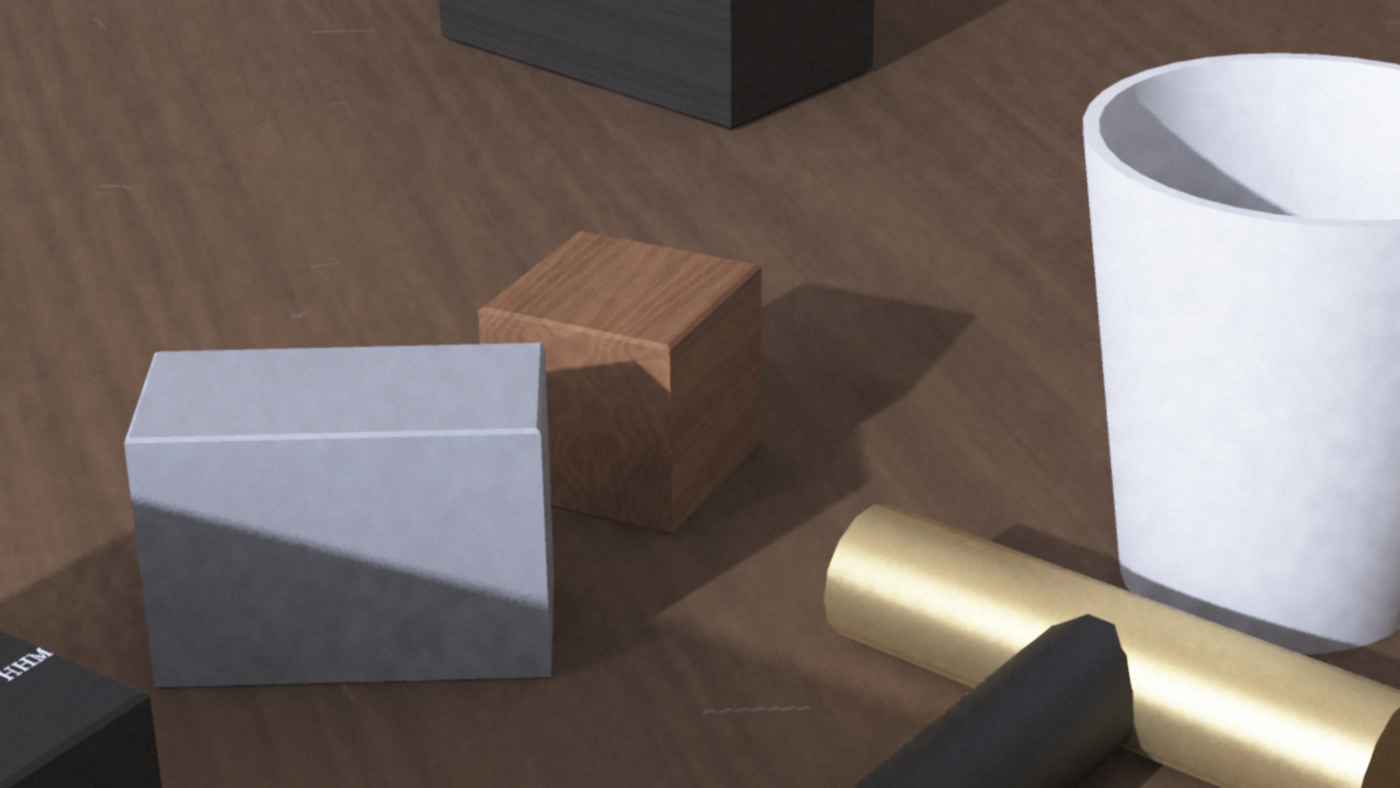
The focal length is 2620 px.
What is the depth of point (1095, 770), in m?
0.460
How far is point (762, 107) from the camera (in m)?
0.756
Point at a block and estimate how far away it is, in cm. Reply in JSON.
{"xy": [639, 373], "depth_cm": 53.3}
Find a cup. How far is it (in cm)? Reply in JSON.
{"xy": [1254, 340], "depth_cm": 46.8}
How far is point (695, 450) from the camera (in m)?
0.550
